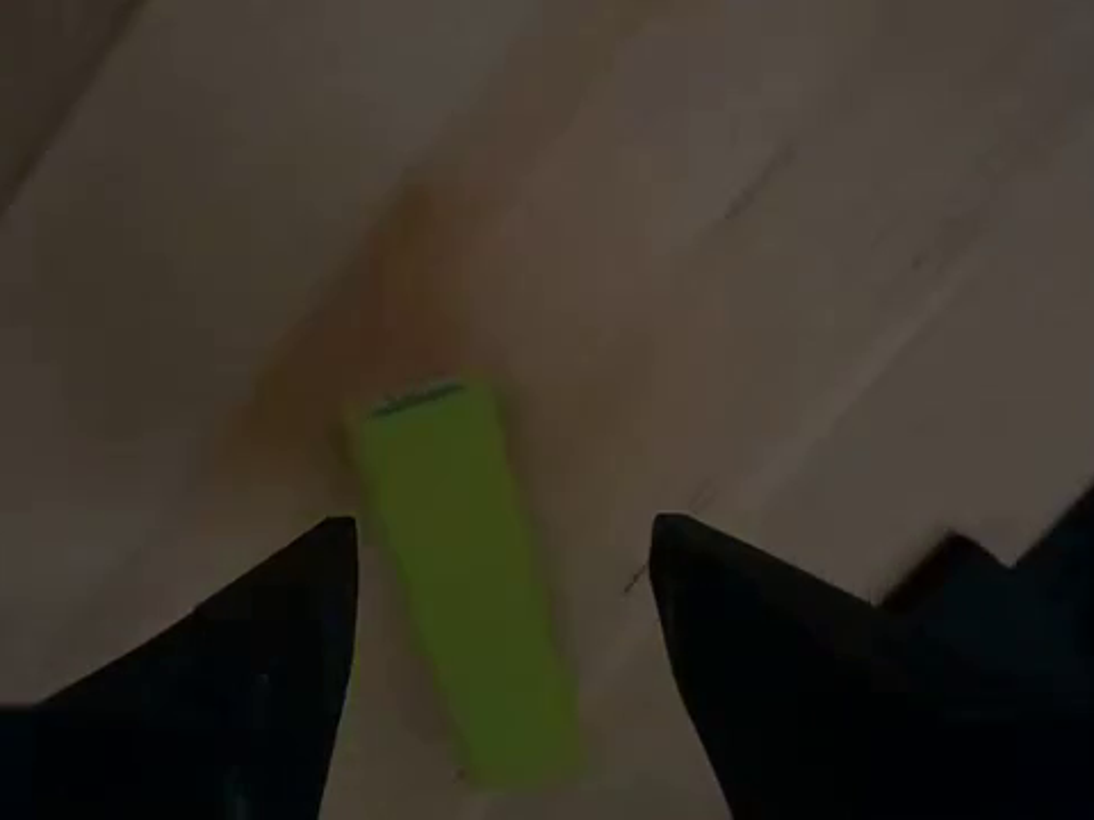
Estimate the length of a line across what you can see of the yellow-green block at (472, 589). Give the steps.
Real size: about 2.5 cm
Edge pixels: (411, 606), (539, 571)
Size in the image = sqrt((539 - 411)^2 + (606 - 571)^2) = 133 px
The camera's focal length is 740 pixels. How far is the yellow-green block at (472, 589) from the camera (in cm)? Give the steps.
Depth = focal length * real size / size in the image = 740 * 2.5 / 133 = 13.9 cm
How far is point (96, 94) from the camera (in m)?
0.120
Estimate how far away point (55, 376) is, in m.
0.132
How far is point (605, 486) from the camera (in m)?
0.152
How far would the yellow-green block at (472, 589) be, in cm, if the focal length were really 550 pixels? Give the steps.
Depth = focal length * real size / size in the image = 550 * 2.5 / 133 = 10.3 cm
